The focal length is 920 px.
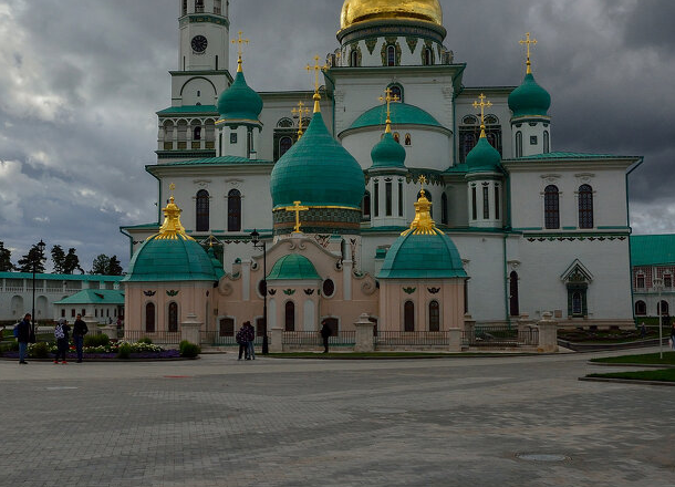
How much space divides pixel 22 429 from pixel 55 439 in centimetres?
125

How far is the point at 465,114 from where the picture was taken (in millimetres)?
60959

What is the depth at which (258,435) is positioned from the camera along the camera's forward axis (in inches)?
533

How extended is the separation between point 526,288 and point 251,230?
16.4 m

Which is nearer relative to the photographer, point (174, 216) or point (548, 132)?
point (174, 216)

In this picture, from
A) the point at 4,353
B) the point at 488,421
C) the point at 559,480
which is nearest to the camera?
the point at 559,480

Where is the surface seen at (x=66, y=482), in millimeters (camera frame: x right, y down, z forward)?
(-2929, 2571, 10268)

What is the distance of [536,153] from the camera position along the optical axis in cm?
5548

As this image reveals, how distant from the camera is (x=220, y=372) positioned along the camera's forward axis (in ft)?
85.9

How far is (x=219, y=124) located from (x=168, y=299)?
21.4 meters

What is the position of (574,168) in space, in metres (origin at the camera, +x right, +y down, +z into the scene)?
(13.61, -4.28, 52.35)

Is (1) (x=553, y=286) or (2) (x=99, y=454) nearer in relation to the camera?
(2) (x=99, y=454)

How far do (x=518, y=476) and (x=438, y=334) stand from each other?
26.4 metres

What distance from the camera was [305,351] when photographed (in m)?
36.0

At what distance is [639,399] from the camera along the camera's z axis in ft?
59.1

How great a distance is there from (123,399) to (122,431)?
15.5 ft

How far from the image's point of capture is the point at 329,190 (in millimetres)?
44138

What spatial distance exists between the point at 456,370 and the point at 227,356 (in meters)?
10.2

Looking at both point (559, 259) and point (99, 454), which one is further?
point (559, 259)

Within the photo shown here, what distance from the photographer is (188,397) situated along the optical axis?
1880 centimetres

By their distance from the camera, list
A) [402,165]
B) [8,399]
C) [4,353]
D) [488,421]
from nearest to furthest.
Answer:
1. [488,421]
2. [8,399]
3. [4,353]
4. [402,165]

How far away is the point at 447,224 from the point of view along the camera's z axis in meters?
55.3

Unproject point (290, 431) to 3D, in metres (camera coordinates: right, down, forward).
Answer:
(-0.69, 2.77, 13.94)
